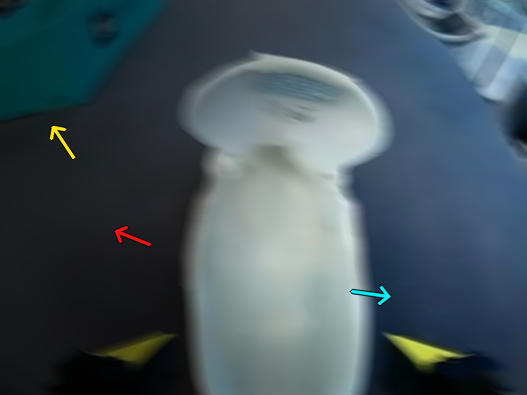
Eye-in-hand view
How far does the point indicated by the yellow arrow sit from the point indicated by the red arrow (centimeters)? 21.6 centimeters.
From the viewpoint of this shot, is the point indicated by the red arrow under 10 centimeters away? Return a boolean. False
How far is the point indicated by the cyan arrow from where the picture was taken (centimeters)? 21.9 centimeters.
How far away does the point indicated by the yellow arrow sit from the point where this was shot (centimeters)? 32.3 centimeters.
